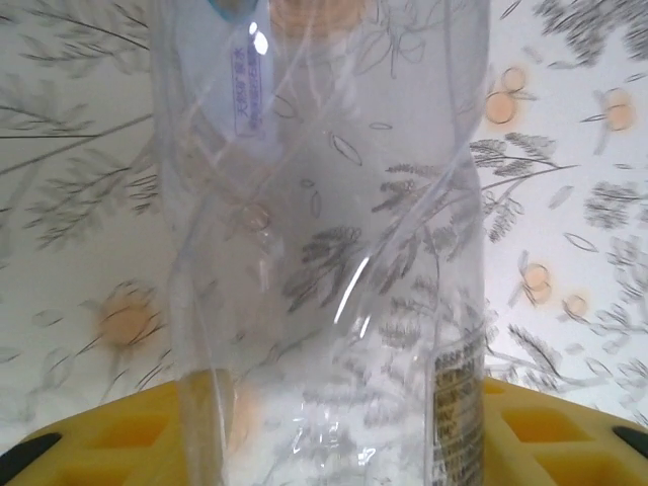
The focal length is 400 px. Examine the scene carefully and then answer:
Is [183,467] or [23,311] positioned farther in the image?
[23,311]

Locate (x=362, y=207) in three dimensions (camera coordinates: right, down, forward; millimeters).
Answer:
(11, -12, 126)

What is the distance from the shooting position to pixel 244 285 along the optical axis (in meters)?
0.120

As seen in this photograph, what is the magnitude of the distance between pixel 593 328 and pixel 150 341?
153mm

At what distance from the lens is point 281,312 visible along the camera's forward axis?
0.123 meters

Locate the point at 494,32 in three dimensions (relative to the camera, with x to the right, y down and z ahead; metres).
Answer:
(0.056, -0.071, 0.131)

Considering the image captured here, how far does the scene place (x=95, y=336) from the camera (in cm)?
11.3

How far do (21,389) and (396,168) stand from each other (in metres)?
0.128

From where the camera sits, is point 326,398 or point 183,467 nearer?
point 183,467

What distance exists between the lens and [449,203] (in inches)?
5.17

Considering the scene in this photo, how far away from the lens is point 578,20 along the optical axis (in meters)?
0.137

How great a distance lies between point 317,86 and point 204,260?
0.063m

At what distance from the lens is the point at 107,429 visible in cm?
6.7

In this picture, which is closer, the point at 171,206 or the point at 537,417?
the point at 537,417

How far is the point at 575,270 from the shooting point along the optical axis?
141mm

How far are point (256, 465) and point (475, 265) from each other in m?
0.097

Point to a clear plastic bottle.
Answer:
(324, 253)

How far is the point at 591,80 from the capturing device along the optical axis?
0.456ft
